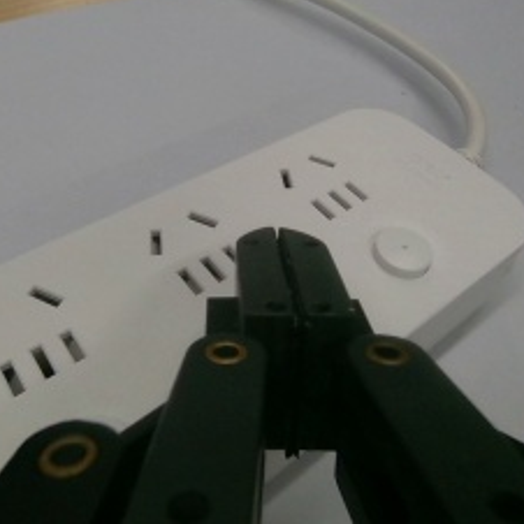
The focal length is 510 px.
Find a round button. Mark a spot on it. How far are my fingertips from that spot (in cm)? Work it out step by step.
Where the fingertips would meet: at (268, 279), depth ~ 11.4 cm
Round button: at (399, 249), depth ~ 12.4 cm
Ahead = object depth - fingertip depth = 12.4 - 11.4 = 1.0 cm
Right of the fingertips ~ 3.3 cm
Down from the fingertips ~ -0.7 cm
Straight-line distance = sqrt(ahead**2 + right**2 + down**2) = sqrt(1.0**2 + 3.3**2 + (-0.7)**2) = 3.5 cm
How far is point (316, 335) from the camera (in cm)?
7.1
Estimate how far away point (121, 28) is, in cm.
24.7
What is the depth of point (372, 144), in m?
0.152
